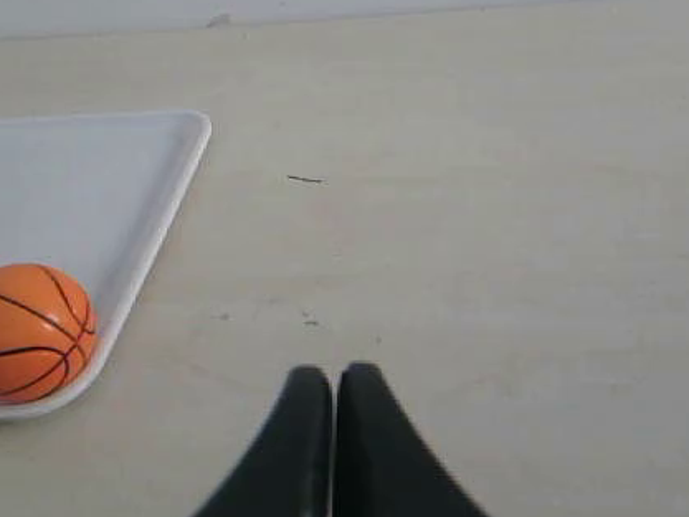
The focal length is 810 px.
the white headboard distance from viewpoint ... no white headboard in this image
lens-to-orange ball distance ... 13.4in
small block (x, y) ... not in the image
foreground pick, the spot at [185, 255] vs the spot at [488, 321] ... the spot at [488, 321]
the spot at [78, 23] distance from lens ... 27.9in
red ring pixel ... red ring not visible
